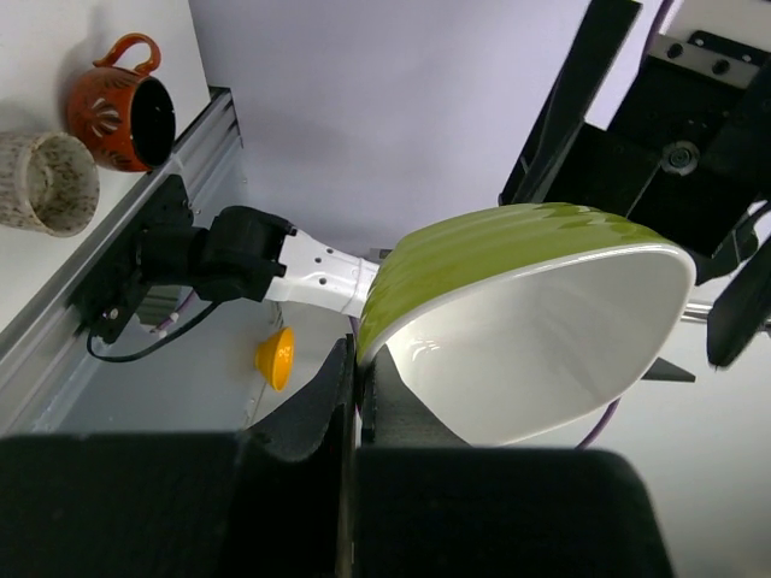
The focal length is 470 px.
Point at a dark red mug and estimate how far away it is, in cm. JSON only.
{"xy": [118, 107], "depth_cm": 35.4}
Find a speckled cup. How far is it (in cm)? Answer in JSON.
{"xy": [49, 180], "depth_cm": 35.4}
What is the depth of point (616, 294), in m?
0.162
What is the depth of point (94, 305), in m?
0.416
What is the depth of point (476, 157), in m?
0.689
